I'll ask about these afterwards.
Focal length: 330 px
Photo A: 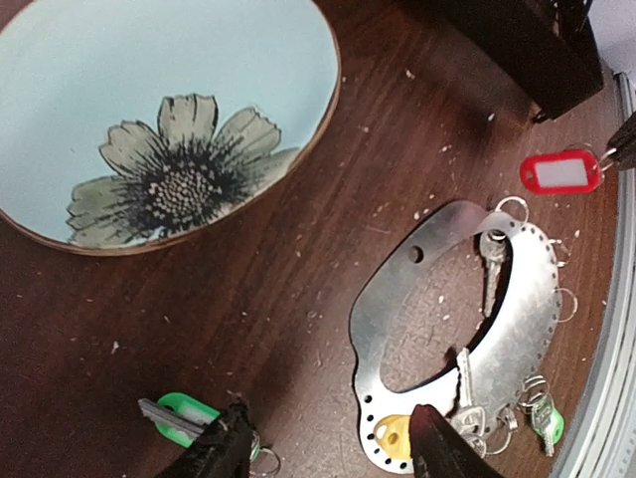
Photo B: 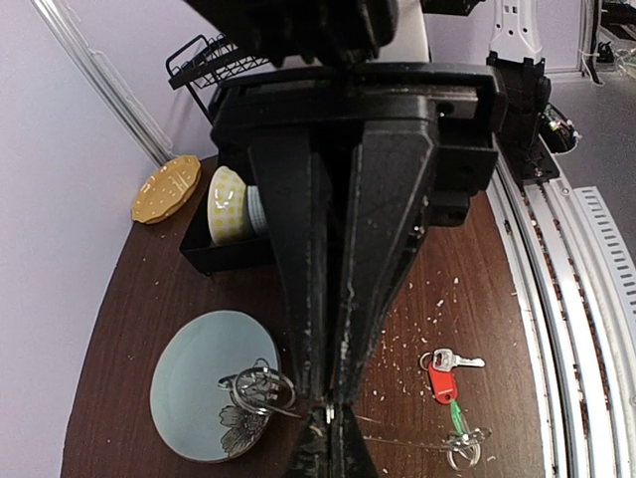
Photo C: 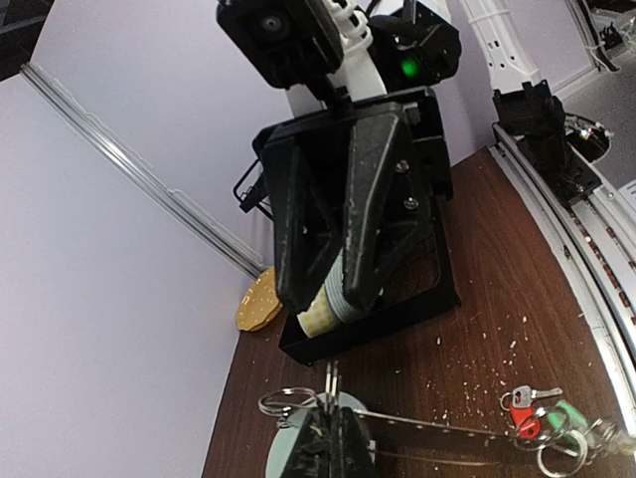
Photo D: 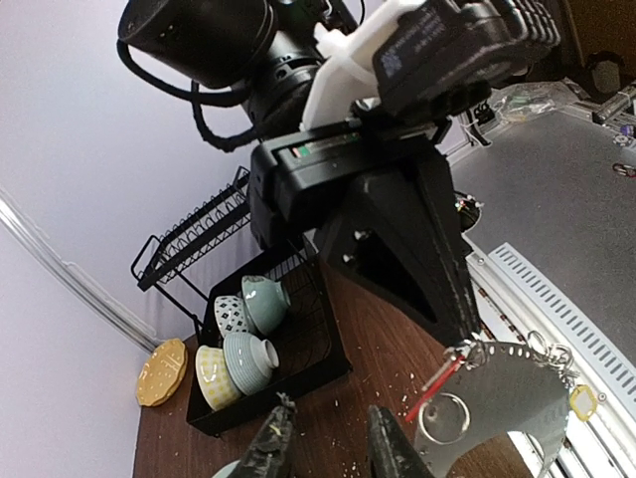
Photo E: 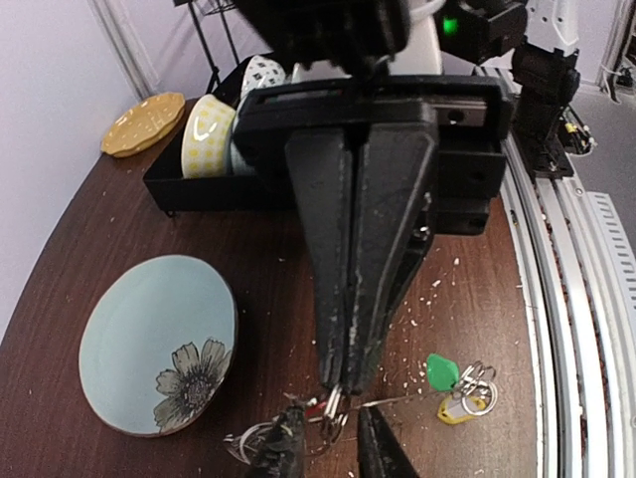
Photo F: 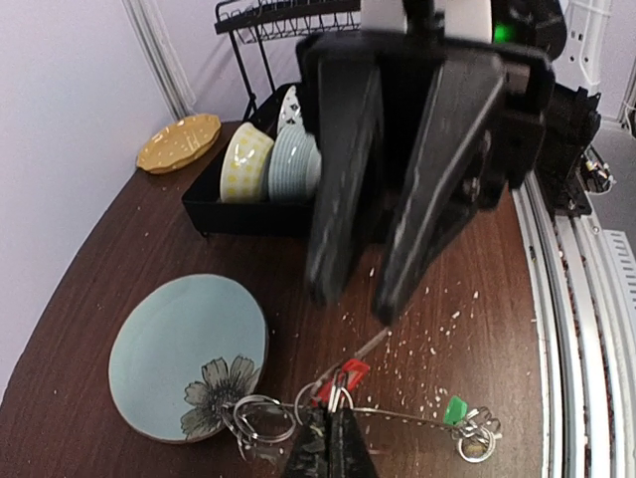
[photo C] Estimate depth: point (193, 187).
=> 807 mm
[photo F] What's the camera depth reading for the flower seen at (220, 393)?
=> 293 mm
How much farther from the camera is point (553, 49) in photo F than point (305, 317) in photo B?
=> 72 mm
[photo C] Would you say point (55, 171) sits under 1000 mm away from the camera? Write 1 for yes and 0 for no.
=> 1
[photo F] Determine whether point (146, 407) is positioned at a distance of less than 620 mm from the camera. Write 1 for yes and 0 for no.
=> 1
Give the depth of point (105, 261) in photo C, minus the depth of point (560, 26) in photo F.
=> 466 mm
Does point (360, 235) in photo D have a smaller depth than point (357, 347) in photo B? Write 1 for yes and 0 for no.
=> 0
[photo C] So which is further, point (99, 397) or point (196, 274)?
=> point (196, 274)
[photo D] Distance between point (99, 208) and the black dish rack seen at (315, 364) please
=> 602 mm
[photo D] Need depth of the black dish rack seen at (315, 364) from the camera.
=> 430 mm
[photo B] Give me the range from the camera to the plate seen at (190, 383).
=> 384 mm
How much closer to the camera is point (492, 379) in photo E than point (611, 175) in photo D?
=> 176 mm
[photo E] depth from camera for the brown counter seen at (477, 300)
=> 289 mm
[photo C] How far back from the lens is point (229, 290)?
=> 868 mm
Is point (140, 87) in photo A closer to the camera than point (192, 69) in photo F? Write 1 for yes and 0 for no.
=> 1
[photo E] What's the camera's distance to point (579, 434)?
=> 199 mm
